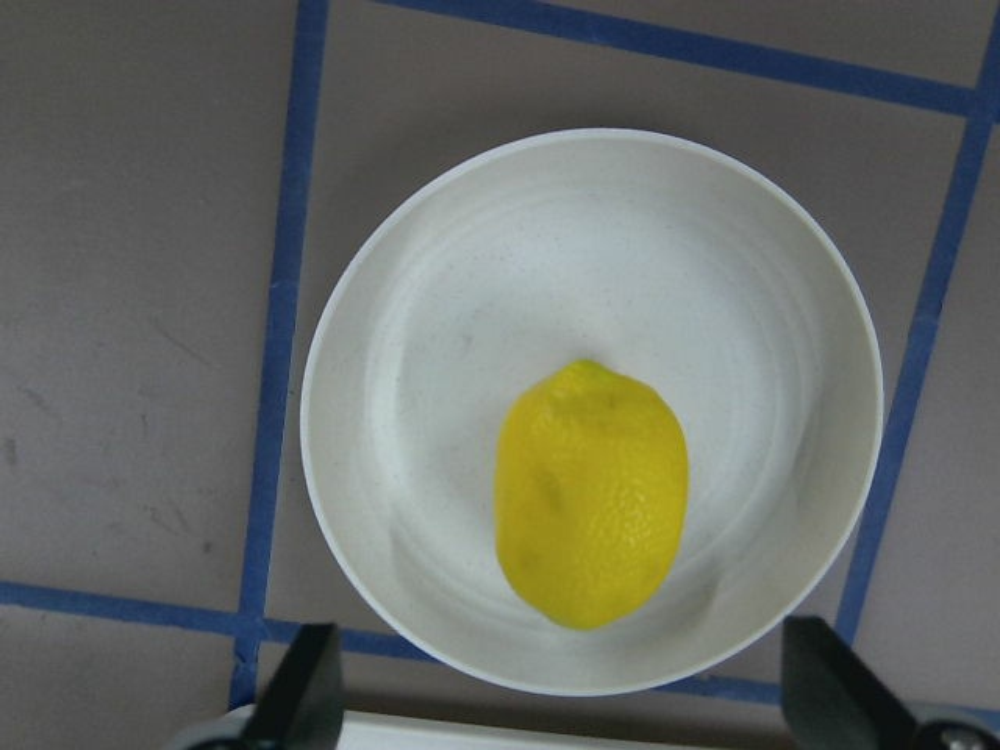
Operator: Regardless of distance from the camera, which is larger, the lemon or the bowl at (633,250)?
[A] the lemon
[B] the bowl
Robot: [B]
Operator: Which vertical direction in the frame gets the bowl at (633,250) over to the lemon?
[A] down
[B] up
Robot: [A]
